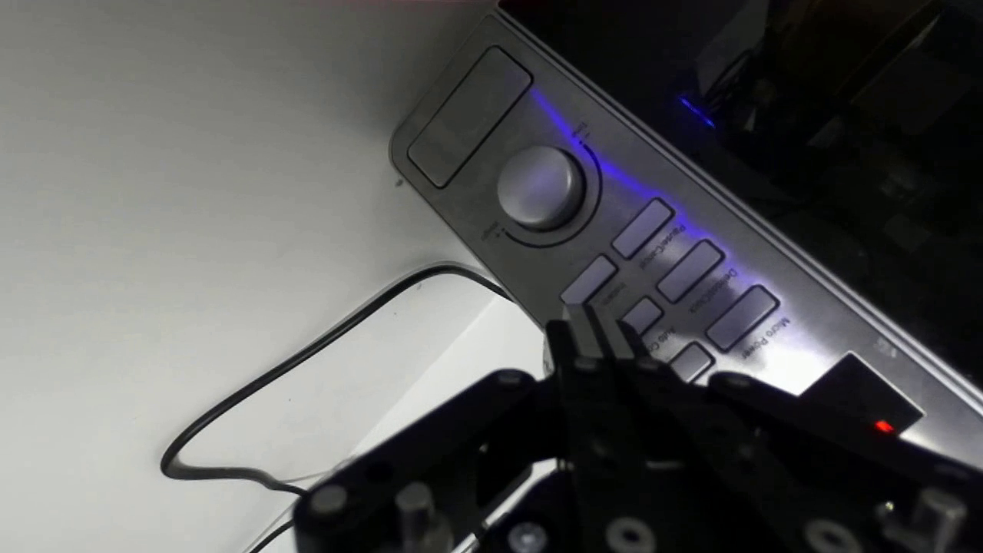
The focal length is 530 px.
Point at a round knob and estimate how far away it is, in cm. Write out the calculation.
Position in the image: (539, 188)
Edges: (501, 168), (580, 208)
Span in the image = sqrt((580 - 501)^2 + (208 - 168)^2) = 89 px
True span: about 3.4 cm
Depth = focal length * true span / span in the image = 530 * 3.4 / 89 = 20.2 cm
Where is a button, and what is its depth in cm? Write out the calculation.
Position in the image: (589, 278)
Edges: (566, 304), (609, 261)
Span in the image = sqrt((609 - 566)^2 + (304 - 261)^2) = 61 px
True span: about 2.2 cm
Depth = focal length * true span / span in the image = 530 * 2.2 / 61 = 19.1 cm
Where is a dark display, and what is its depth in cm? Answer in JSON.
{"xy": [860, 404], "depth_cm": 15.6}
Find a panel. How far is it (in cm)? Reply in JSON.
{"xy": [529, 264], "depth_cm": 20.3}
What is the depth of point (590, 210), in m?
0.194
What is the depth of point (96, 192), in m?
0.179
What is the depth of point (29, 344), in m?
0.206
